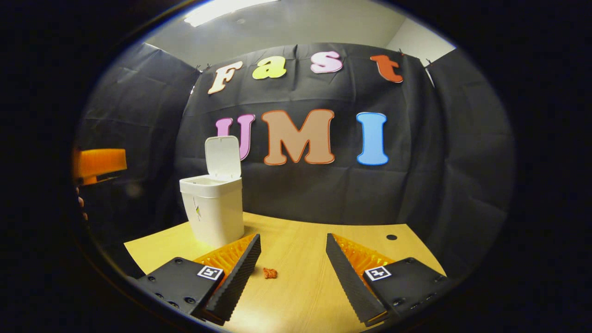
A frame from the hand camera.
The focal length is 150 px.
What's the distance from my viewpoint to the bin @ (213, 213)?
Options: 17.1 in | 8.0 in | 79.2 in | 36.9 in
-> 17.1 in
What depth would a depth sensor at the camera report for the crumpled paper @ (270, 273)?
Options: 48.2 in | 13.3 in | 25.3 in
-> 13.3 in
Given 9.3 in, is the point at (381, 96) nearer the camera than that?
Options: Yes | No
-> No
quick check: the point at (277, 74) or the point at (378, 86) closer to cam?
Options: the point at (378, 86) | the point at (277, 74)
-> the point at (378, 86)
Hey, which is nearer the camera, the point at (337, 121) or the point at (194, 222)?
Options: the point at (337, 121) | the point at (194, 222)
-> the point at (194, 222)
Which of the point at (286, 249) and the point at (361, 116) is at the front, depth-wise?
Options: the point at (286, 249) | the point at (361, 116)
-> the point at (286, 249)
